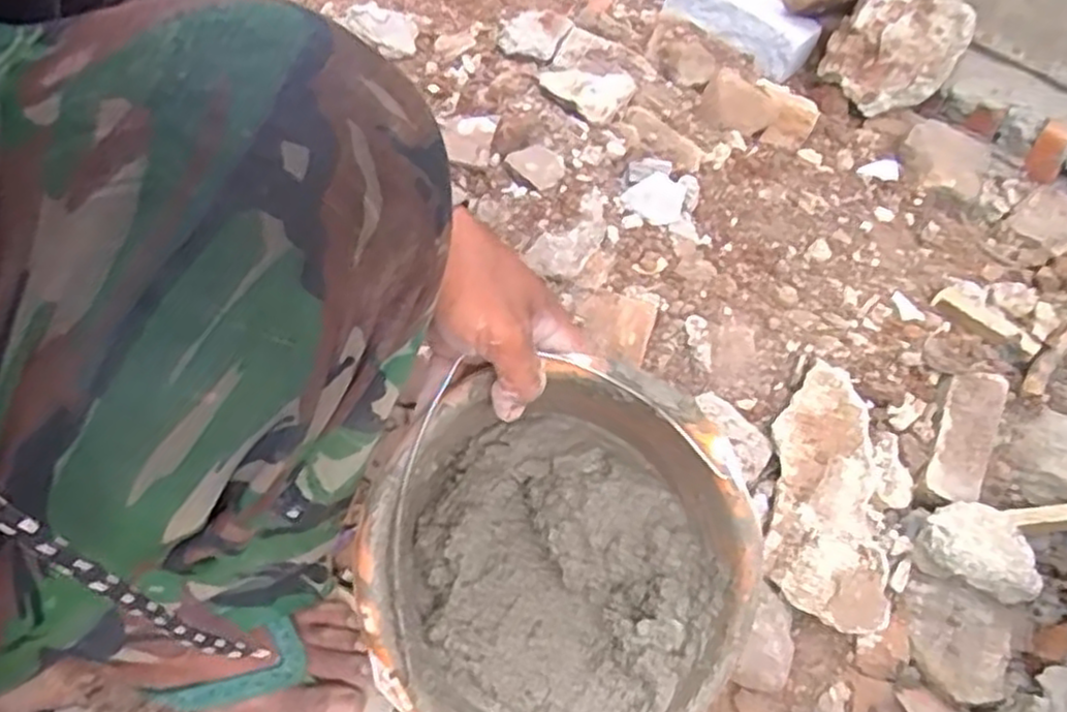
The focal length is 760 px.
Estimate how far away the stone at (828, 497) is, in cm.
66.6
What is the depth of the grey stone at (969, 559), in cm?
65.1
